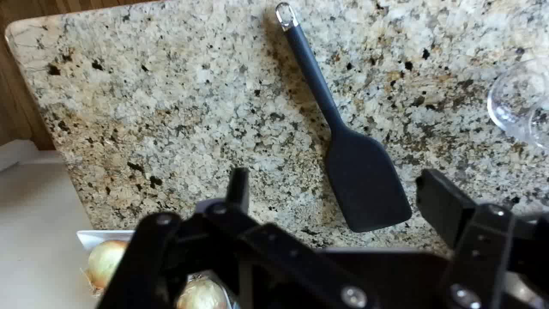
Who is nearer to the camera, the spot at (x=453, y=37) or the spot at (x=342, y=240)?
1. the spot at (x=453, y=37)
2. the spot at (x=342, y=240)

1.

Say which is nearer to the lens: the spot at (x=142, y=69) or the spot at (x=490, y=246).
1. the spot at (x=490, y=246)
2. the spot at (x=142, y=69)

1.

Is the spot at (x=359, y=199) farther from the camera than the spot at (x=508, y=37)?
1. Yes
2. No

1.

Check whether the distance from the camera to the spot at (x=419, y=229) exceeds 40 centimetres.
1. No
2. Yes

2.

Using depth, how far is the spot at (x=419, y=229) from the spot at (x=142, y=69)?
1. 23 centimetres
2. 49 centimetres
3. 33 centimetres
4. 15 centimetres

2.

